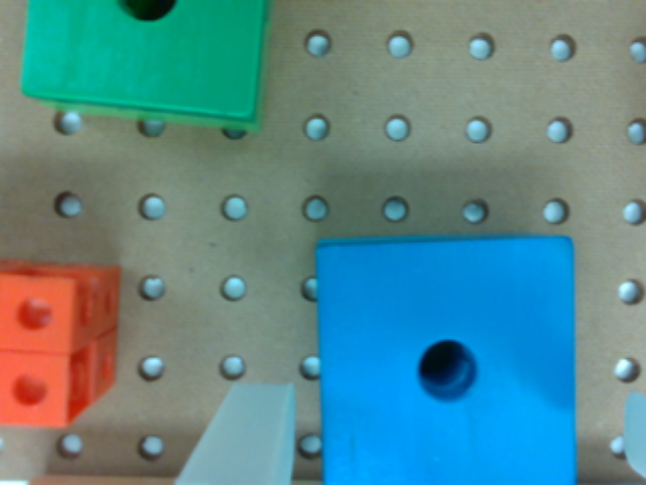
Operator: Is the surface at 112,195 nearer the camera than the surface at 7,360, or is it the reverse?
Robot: The surface at 7,360.
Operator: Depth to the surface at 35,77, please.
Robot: About 159 mm.
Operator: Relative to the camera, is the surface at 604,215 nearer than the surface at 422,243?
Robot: No.
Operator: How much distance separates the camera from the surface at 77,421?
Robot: About 197 mm.
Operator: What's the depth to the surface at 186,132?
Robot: About 191 mm.
